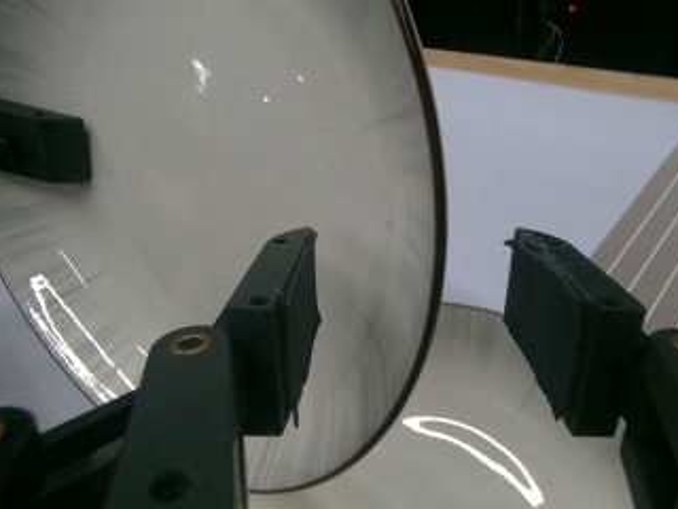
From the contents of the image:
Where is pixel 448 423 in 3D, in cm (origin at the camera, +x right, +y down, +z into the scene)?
(4.1, 6.3, 17.0)

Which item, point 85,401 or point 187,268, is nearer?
point 187,268

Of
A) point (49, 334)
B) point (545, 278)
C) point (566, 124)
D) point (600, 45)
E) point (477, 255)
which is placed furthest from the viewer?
point (600, 45)

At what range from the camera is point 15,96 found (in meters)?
0.161

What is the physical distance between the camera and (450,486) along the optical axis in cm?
15.8

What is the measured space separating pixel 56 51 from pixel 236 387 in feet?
0.468

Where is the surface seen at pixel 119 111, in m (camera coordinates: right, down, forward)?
(-0.071, -0.047, 0.156)

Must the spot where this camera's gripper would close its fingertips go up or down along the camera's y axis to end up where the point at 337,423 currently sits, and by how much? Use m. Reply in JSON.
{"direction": "down", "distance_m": 0.036}

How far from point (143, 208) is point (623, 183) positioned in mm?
272

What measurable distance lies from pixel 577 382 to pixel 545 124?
328 mm

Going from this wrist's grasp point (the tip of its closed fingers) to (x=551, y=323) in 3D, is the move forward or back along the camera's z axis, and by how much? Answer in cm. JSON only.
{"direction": "back", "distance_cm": 3.2}

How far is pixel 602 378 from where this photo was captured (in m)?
0.070

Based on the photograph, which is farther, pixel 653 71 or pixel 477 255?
pixel 653 71

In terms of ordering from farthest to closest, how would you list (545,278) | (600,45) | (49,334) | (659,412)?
(600,45) → (49,334) → (545,278) → (659,412)

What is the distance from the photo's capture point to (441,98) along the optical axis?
423 millimetres

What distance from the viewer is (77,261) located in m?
0.174

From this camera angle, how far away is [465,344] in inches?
6.77

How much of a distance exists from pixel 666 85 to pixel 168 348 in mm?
478

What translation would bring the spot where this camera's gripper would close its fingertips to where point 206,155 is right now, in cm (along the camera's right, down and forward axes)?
(-5.9, -3.7, 3.5)

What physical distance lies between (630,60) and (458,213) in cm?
155.9

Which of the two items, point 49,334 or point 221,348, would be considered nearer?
point 221,348

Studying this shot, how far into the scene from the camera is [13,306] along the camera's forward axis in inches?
11.44

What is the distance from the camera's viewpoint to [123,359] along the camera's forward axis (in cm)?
17.1

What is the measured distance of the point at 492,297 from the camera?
22.8 cm

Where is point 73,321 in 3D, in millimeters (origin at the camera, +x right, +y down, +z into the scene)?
(-94, 24, 171)

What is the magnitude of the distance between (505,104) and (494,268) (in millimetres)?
208

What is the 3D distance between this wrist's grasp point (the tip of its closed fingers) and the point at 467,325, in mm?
71
